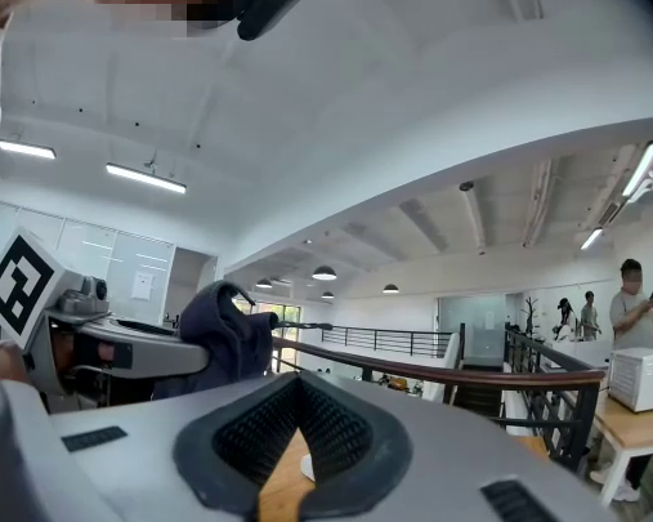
Can you tell if the spot at (343, 302) is more than 13 metres away from the camera? (yes/no)
No

Can you tell if the spot at (249, 254) is more than 1.3 metres away from the camera? (yes/no)
Yes

Can you tell if the spot at (303, 154) is more than 1.5 metres away from the camera? (yes/no)
Yes

Can you tell if the spot at (220, 275) is more than 1.5 metres away from the camera? (yes/no)
Yes

Can you tell if the spot at (274, 203) is more than 6 metres away from the camera? (yes/no)
No

Can you tell if the spot at (465, 178) is more than 2 metres away from the camera? (yes/no)
No

